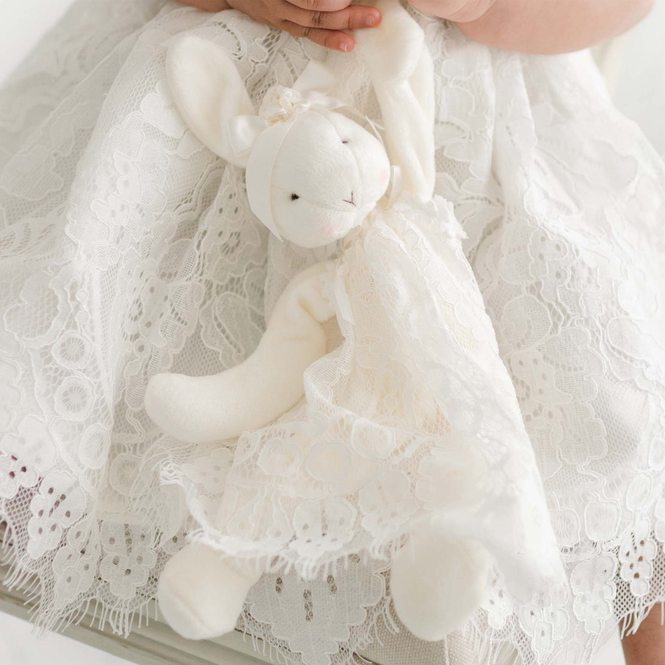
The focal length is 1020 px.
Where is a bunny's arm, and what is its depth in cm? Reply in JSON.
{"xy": [251, 377], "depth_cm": 57.6}
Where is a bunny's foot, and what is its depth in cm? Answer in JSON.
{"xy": [437, 583], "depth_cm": 49.1}
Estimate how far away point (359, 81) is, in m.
0.627
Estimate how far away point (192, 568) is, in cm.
51.7
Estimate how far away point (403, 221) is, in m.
0.581
